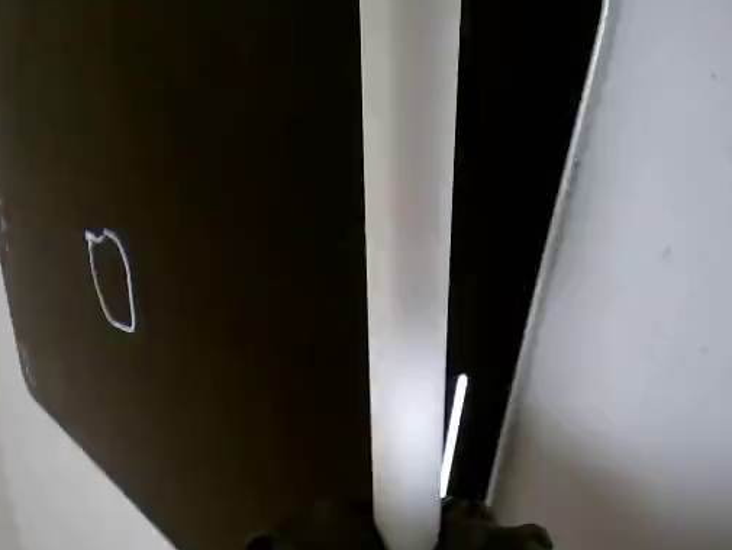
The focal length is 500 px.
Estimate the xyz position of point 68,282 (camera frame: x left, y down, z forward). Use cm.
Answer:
(13.2, 0.3, 21.3)

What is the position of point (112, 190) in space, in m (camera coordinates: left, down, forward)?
(0.087, -0.029, 0.168)

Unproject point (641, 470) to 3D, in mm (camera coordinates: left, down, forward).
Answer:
(-53, 38, 101)

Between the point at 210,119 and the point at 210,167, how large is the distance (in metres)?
0.012

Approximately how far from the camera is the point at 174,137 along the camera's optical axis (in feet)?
0.451

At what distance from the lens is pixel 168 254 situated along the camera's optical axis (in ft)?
0.504

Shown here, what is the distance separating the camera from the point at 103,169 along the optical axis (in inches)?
6.61

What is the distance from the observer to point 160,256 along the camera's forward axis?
0.158m

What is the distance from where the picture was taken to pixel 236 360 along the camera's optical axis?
14.3 cm

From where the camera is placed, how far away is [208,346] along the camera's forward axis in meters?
0.151

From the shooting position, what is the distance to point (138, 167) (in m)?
0.154

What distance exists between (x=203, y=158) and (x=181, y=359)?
0.070 meters

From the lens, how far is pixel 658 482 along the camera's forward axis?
0.326 feet

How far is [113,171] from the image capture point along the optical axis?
164 mm
